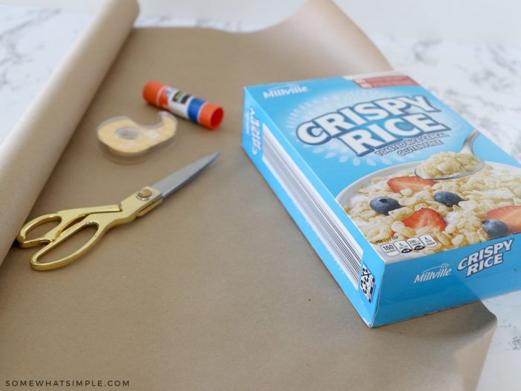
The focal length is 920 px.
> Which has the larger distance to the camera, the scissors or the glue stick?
The glue stick.
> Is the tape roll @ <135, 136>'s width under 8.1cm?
Yes.
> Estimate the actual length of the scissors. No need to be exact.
Approximately 21cm.
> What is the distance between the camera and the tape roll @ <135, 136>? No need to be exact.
Approximately 99cm.
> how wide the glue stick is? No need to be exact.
Approximately 3cm.
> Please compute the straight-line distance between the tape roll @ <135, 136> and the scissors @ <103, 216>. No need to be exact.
Approximately 15cm.
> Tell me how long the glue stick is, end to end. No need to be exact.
Approximately 10cm.
